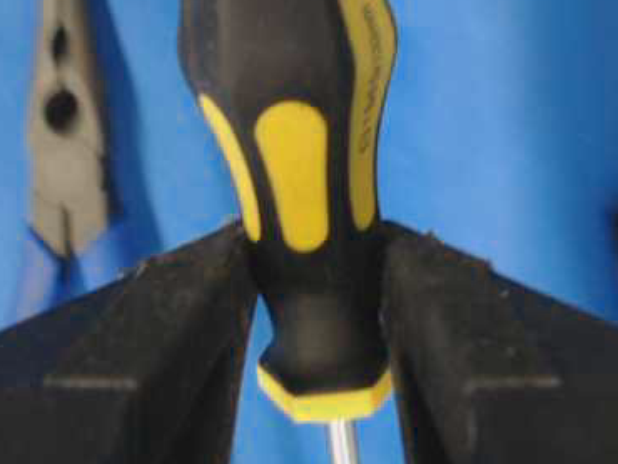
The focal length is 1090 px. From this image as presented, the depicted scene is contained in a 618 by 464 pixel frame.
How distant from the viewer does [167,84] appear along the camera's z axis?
242 mm

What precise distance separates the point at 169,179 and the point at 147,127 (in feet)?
0.04

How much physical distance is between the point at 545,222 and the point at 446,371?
133 mm

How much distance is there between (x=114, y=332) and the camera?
10.6cm

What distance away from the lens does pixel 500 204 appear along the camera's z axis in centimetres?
23.4

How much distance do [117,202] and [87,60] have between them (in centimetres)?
3.2

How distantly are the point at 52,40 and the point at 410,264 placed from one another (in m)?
0.13

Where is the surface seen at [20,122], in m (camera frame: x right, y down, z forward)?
(-0.066, -0.025, 0.248)

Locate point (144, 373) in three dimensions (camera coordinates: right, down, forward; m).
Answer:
(-0.015, 0.013, 0.098)

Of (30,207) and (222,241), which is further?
(30,207)

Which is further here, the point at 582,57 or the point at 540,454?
the point at 582,57

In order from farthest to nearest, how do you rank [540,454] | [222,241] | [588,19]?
1. [588,19]
2. [222,241]
3. [540,454]

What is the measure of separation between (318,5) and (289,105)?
1.2cm

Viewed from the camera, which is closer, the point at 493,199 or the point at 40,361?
the point at 40,361

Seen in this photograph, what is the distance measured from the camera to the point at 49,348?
0.10m

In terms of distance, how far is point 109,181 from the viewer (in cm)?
24.1

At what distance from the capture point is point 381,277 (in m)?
0.14

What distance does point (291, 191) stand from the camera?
5.08 inches

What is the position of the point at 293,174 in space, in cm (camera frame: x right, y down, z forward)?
(-0.2, -0.7, 12.8)

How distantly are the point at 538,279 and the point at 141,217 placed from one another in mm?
89

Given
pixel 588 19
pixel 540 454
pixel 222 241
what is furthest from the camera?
pixel 588 19

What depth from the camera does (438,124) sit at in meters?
0.23

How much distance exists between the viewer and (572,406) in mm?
86
